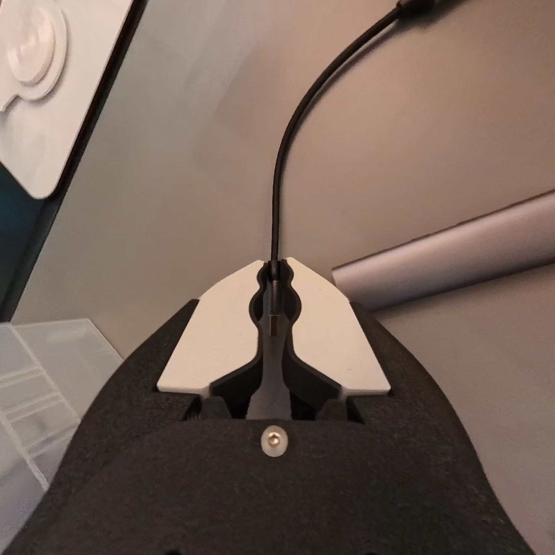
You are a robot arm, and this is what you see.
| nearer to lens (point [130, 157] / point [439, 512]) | point [439, 512] |
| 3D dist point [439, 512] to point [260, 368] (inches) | 1.9 |
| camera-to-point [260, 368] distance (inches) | 2.9 |
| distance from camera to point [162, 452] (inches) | 1.9 |
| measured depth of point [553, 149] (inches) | 4.0 |
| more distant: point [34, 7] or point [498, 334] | point [34, 7] |
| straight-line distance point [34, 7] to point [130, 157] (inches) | 6.3 |
